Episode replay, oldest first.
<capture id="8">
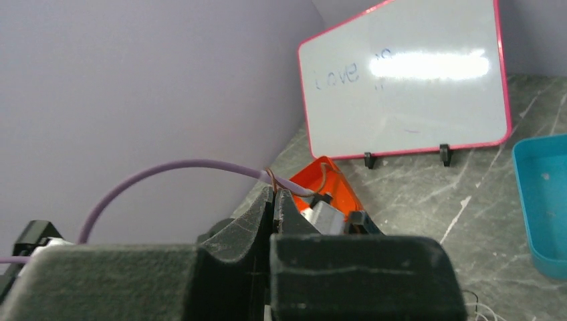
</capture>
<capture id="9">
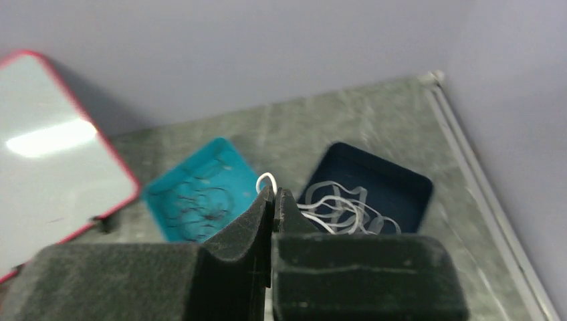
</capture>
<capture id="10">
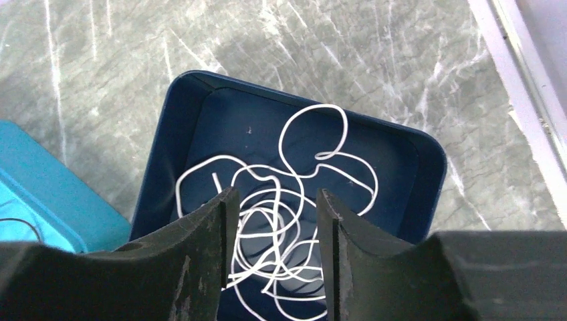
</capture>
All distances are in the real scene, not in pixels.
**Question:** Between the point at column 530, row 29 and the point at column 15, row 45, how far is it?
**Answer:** 18 inches

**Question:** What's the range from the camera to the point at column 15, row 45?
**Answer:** 11 inches

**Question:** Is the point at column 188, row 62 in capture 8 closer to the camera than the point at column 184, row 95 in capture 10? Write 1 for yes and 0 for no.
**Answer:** 0

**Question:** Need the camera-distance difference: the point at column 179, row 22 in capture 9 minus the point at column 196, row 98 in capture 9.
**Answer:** -6 inches

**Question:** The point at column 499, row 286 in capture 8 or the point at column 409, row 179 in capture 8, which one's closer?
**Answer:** the point at column 499, row 286 in capture 8

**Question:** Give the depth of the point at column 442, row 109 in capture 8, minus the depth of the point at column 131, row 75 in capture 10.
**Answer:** 10 inches

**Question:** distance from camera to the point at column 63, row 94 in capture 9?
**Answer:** 19 inches

